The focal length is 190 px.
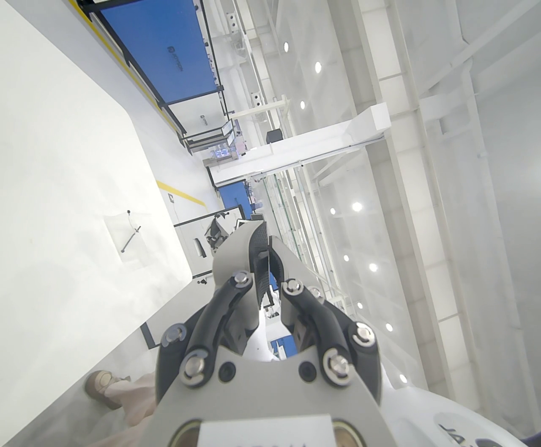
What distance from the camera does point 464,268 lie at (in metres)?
2.741

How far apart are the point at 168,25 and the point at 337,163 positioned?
3466 millimetres

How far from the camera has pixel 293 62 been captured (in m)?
4.078

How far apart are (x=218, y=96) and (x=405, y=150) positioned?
9.459ft

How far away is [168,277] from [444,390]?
16.720 feet

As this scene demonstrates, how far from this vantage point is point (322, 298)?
83mm

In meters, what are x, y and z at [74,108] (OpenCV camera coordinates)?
(-0.370, -0.232, 0.364)

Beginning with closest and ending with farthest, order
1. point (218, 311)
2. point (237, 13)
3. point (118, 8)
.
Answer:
point (218, 311), point (118, 8), point (237, 13)

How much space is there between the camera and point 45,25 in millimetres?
958

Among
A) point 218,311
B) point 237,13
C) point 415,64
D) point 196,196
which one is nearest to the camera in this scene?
point 218,311

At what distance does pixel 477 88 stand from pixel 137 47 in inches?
142.95

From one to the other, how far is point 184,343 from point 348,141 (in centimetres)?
394.8

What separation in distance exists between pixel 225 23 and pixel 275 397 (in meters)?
5.702

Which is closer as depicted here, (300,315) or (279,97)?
(300,315)

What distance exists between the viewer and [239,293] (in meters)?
0.083

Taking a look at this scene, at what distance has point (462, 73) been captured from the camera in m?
2.347

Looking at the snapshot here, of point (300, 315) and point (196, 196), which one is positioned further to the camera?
point (196, 196)

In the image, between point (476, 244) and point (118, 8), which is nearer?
point (118, 8)

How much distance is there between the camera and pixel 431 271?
2989 mm

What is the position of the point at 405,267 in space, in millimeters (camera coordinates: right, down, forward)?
(2527, 699, 3446)

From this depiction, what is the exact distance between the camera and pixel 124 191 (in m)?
0.437

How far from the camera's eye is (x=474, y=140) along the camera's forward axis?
7.811 feet

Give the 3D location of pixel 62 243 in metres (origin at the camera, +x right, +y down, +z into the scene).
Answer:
(-0.293, 0.020, 0.270)
